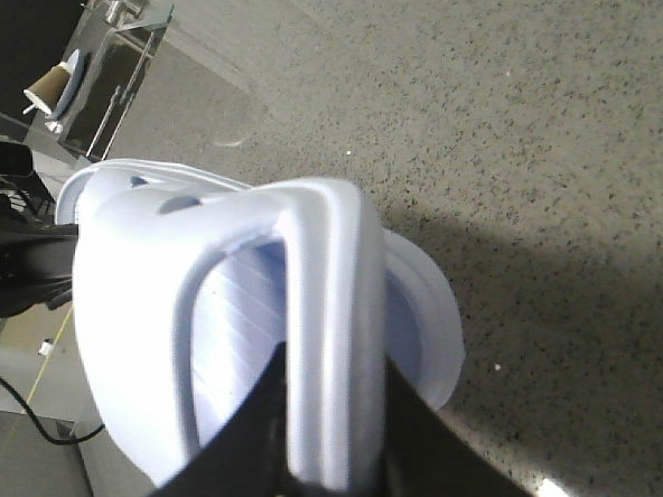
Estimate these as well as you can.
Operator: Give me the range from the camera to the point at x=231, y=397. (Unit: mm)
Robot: 164 mm
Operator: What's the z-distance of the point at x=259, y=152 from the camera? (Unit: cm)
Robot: 57.2 cm
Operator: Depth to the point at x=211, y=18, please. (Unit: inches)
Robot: 33.4 in
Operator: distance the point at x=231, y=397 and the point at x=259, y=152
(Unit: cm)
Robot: 43.4 cm
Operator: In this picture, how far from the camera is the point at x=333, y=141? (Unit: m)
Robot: 0.478 m
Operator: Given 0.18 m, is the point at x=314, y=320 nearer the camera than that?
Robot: yes
